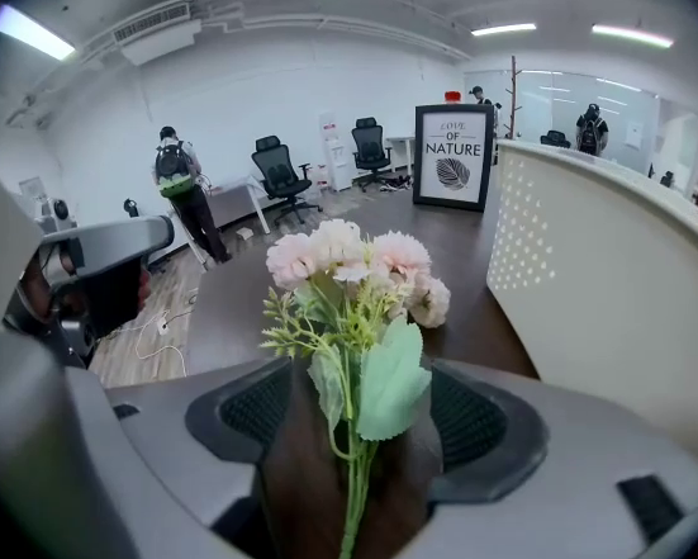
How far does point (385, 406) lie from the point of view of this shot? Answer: 8.7 centimeters
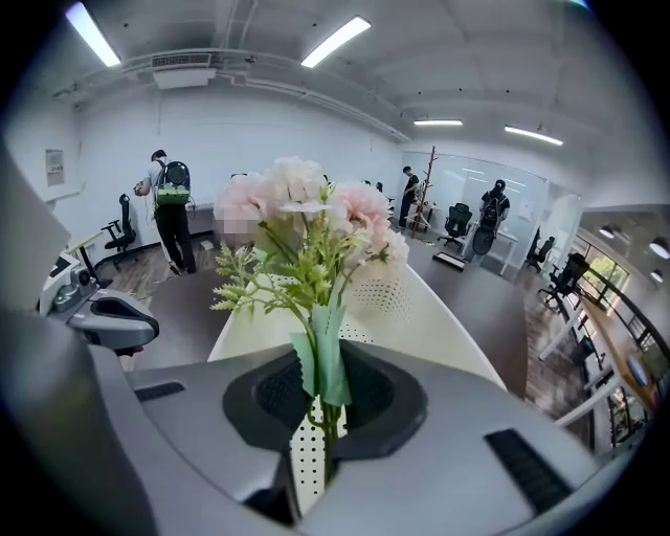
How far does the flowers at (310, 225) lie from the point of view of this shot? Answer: 9.8 centimeters
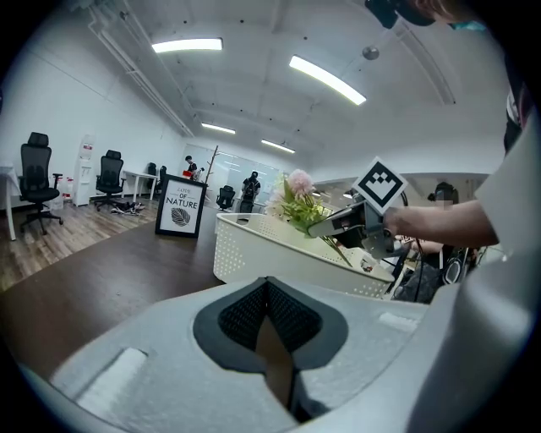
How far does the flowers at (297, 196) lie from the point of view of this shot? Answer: 22.5 centimeters
